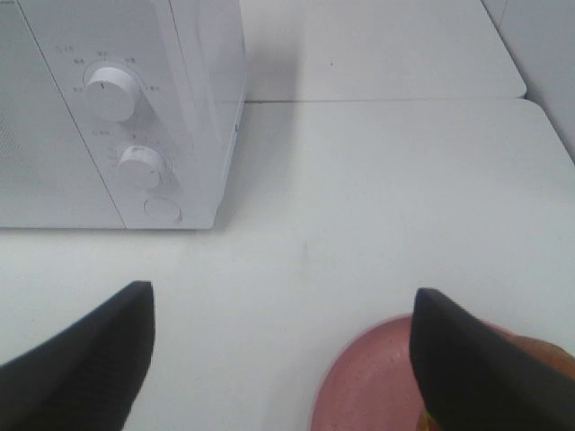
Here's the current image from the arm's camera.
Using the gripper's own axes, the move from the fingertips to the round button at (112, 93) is 12.6 centimetres left, 3.2 centimetres up and 24.0 centimetres forward.
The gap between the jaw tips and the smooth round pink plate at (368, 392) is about 25.9 centimetres.
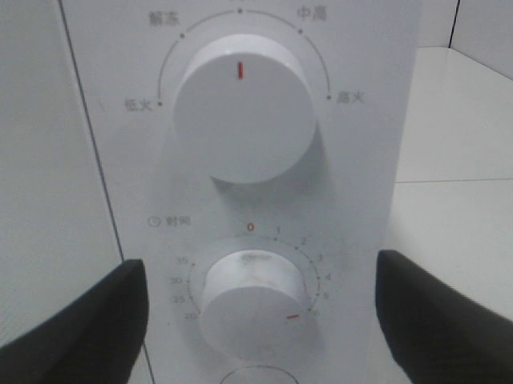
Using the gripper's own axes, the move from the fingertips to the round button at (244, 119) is 0.8 centimetres left, 5.5 centimetres up and 0.5 centimetres forward.
